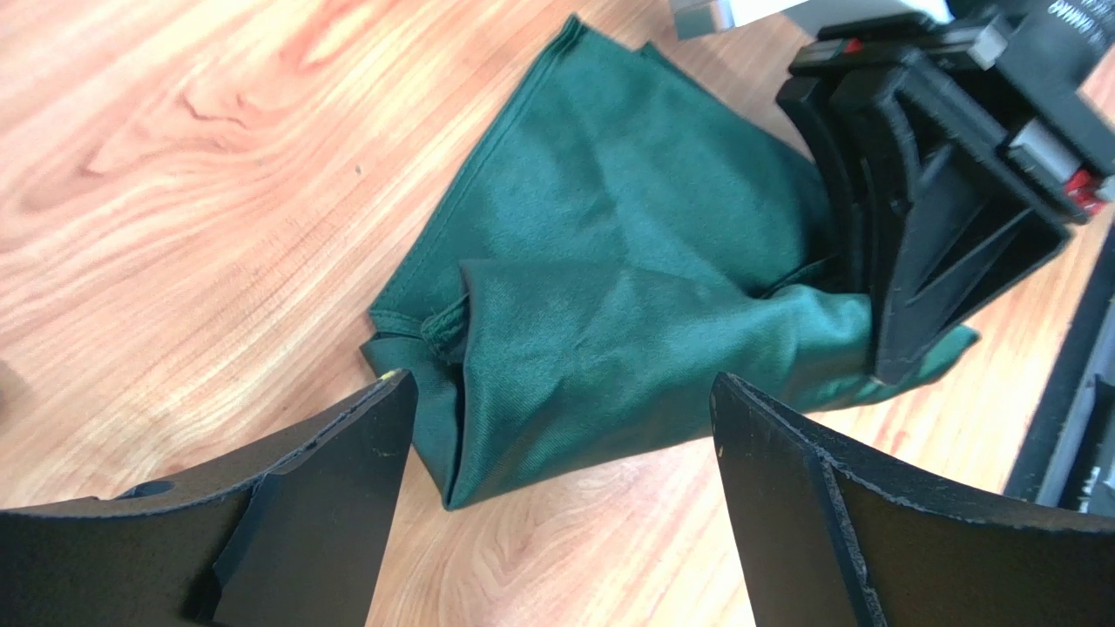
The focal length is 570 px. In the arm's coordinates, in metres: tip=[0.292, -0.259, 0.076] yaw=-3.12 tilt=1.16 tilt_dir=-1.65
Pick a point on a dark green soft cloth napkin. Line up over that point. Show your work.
Dark green soft cloth napkin: at (613, 273)
Going straight down, the gripper lands at: (539, 406)
Offset right in the image ≈ 0.026 m
Offset up in the image ≈ 0.048 m
Image right, in the arm's axes = (cos(yaw), sin(yaw)) = (cos(-3.12), sin(-3.12)) = (-1.000, -0.022)
Image up, in the arm's axes = (-sin(yaw), cos(yaw)) = (0.022, -1.000)
Move = offset right × image right + offset up × image up = 0.026 × (-1.000, -0.022) + 0.048 × (0.022, -1.000) = (-0.025, -0.049) m
New position = tip + move = (0.292, -0.259) + (-0.025, -0.049) = (0.267, -0.308) m
Length of the move = √((-0.025)² + (-0.049)²) = 0.055 m
Lined up before moving (within 0.02 m)? 0.055 ≥ 0.02, so no
